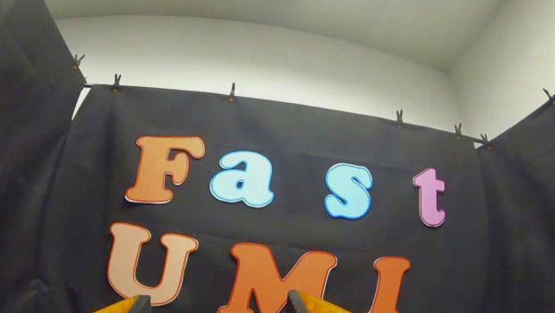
Which is more close to camera, the spot at (284,60) or the spot at (431,157)?
the spot at (431,157)
Where along the depth axis is the spot at (90,86), counting from the camera?
approximately 1.22m
What is the depth value of the spot at (102,72)?
approximately 2.13m
I want to know how far the spot at (286,95) is from the camera.
approximately 2.24m
